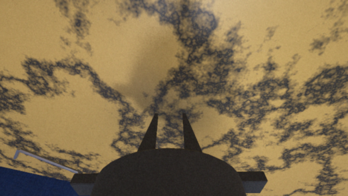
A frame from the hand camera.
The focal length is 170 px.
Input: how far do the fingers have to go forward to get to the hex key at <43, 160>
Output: 3.1cm
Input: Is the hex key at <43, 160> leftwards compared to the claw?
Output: yes
